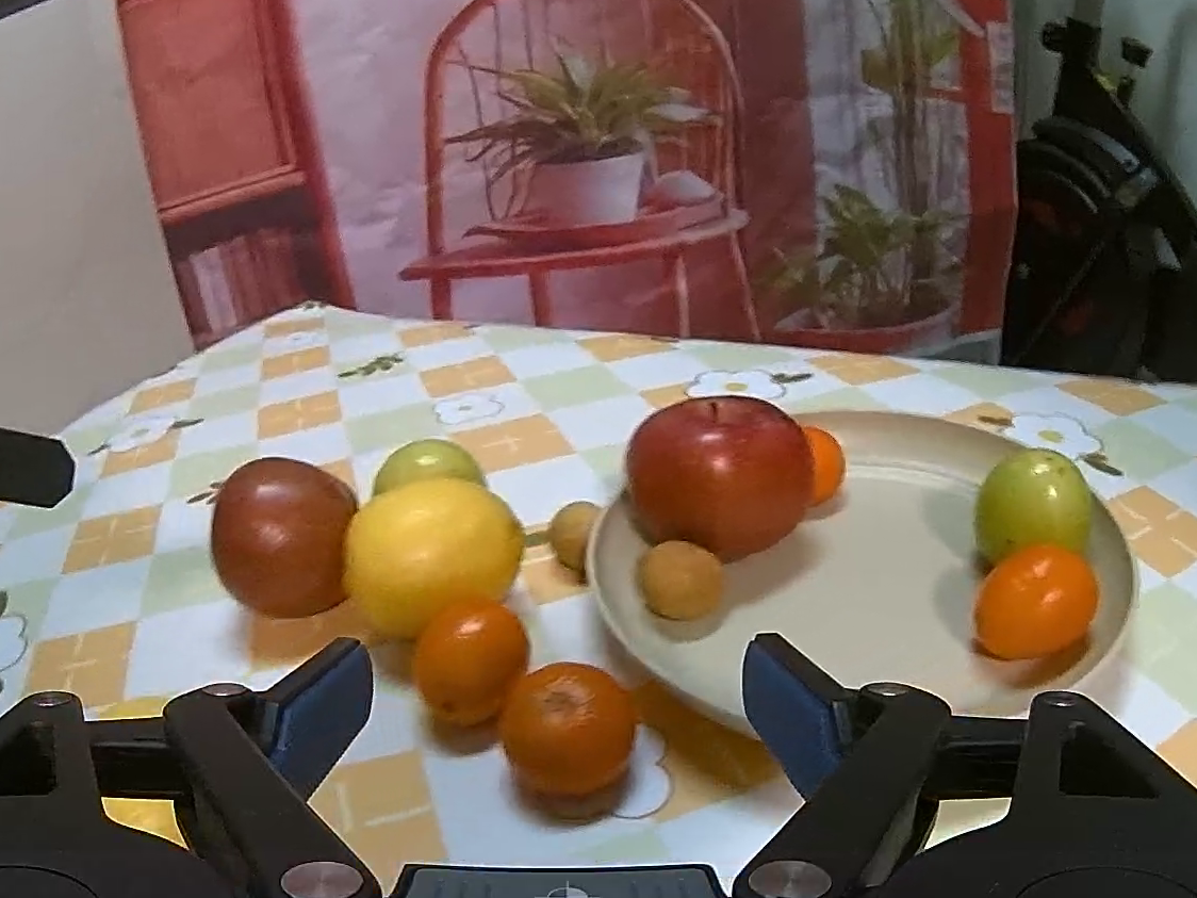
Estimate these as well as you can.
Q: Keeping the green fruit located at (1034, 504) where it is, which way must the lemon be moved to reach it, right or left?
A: Right.
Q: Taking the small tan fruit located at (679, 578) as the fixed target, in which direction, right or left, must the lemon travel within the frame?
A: Right.
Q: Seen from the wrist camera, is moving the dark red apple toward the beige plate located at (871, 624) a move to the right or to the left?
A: Right.
